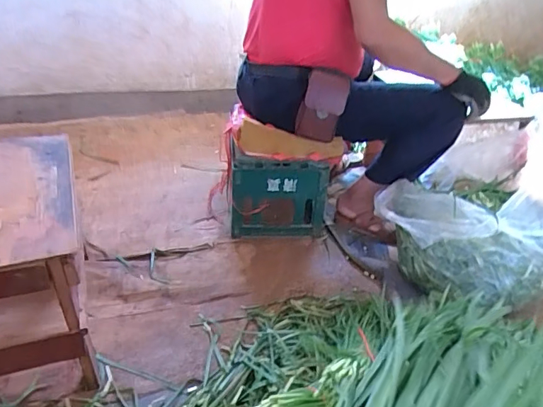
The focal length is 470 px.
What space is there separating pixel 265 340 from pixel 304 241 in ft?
1.301

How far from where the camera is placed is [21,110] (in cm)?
159.3

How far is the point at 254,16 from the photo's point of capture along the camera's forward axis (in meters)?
1.295

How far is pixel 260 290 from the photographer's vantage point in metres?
1.188

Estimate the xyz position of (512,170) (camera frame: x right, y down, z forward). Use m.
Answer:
(0.710, -0.096, 1.371)

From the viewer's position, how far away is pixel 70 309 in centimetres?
81.4

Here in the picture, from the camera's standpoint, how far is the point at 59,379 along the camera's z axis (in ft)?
3.015

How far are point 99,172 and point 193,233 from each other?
1.380ft

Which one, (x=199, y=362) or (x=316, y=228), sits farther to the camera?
(x=316, y=228)

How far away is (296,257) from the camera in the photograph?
4.233ft

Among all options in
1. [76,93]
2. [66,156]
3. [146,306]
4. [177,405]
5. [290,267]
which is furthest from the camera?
[76,93]

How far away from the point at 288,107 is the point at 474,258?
0.618 meters

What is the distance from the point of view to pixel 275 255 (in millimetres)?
1298

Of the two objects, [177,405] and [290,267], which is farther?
[290,267]

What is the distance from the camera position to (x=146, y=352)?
101.1 cm

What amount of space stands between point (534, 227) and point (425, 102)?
40.8 centimetres

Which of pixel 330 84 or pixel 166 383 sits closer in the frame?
pixel 166 383

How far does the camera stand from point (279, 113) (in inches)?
52.31

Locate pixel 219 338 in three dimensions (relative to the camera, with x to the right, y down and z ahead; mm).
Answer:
(-115, 302, 1052)

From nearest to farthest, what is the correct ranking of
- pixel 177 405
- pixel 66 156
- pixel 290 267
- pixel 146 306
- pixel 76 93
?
pixel 177 405 → pixel 66 156 → pixel 146 306 → pixel 290 267 → pixel 76 93

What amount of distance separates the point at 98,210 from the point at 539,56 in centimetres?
210.1

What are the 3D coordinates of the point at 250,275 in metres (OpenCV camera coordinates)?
(-0.055, 0.188, 1.222)

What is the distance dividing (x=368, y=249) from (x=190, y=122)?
34.39 inches
